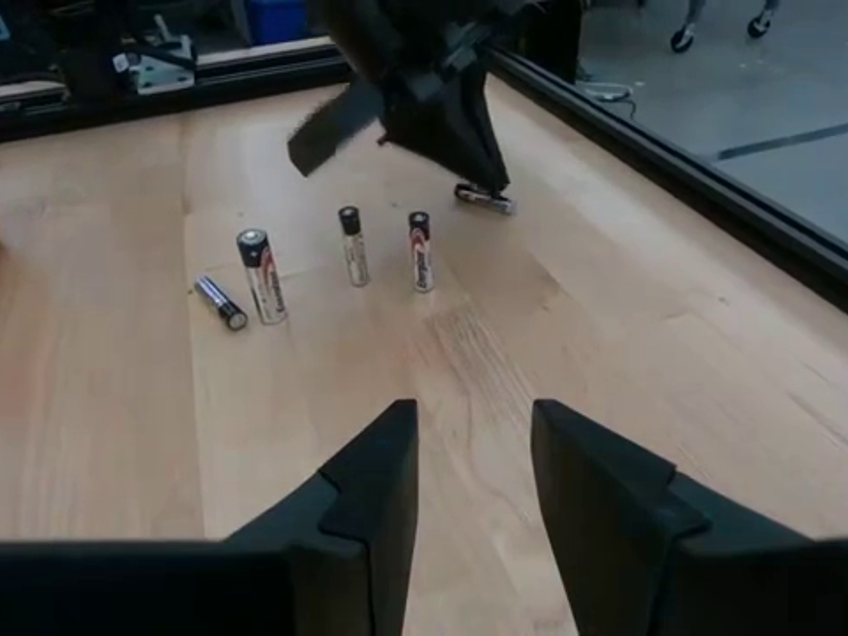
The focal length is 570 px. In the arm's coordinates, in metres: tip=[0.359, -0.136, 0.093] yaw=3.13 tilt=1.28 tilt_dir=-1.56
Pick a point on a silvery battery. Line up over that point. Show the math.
Silvery battery: pixel (417, 219)
Going straight down, the gripper lands: below the image
Gap right in the image ~ -0.017 m
Gap up in the image ~ 0.172 m
Image right, in the arm's axes = (cos(yaw), sin(yaw)) = (cos(3.13), sin(3.13)) = (-1.000, 0.012)
Image up, in the arm's axes = (-sin(yaw), cos(yaw)) = (-0.012, -1.000)
Move = gap right * image right + gap up * image up = -0.017 * (-1.000, 0.012) + 0.172 * (-0.012, -1.000) = (0.015, -0.172) m
New position = tip + move = (0.359, -0.136) + (0.015, -0.172) = (0.374, -0.308) m
Length of the move = sqrt(0.015**2 + (-0.172)**2) = 0.173 m
Already lined up (within 0.02 m)? 0.173 >= 0.02, so no
